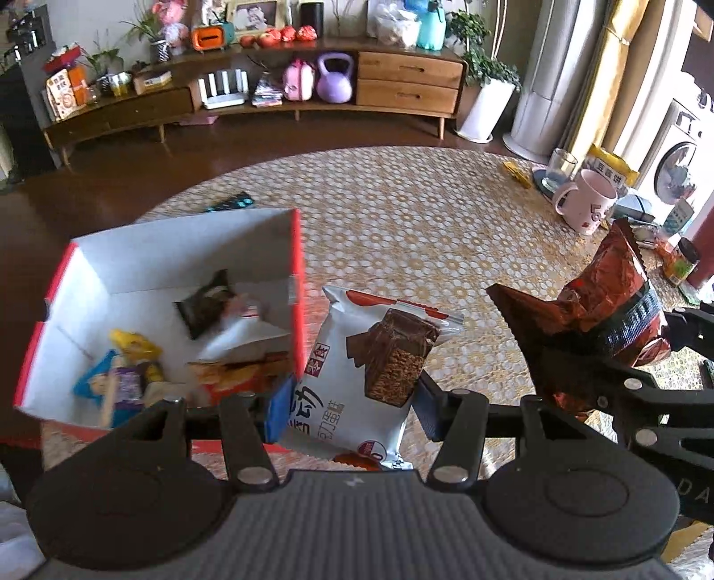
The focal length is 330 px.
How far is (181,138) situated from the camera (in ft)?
5.15

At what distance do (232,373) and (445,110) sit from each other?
1.67 meters

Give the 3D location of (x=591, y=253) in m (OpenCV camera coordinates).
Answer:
(0.412, -0.076, 0.467)

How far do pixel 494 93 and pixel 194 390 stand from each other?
1.75 m

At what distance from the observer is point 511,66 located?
1.31 metres

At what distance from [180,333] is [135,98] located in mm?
1724

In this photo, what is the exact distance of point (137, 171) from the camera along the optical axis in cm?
139.7

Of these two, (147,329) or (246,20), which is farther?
(246,20)

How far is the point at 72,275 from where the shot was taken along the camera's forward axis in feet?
0.92

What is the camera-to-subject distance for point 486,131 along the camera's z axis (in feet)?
5.17

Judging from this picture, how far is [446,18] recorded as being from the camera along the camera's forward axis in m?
1.21

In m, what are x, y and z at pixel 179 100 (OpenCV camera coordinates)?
(-0.896, -1.016, 1.335)

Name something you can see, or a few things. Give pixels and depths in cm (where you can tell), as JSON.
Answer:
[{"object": "dark remote", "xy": [232, 202], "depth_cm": 45.6}, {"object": "white wafer packet", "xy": [357, 379], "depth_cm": 13.7}, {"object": "round table", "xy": [446, 232], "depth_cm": 46.3}, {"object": "glass", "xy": [559, 167]}, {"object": "red box", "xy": [296, 267], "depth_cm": 27.0}, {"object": "pink mug", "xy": [585, 200], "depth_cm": 44.6}]

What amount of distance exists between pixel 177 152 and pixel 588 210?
5.908ft

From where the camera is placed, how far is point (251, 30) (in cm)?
129.1

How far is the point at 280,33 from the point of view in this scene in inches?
48.61

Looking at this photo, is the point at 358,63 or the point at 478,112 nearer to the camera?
the point at 358,63
